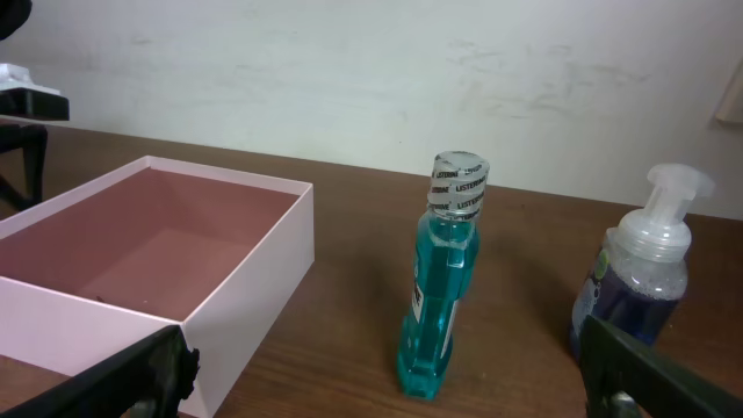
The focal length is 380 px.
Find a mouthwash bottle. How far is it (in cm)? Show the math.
Position in the image: (447, 245)
Opposite edges: (414, 270), (470, 279)
Apparent span = √((470 − 414)² + (279 − 270)²) = 57 px
True span ≈ 3.3 cm
Distance from the camera = focal length × true span ÷ apparent span = 380 × 3.3 ÷ 57 = 22.0 cm
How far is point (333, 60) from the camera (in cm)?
57.4
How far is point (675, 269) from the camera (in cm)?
25.4
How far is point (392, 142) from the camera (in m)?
0.616
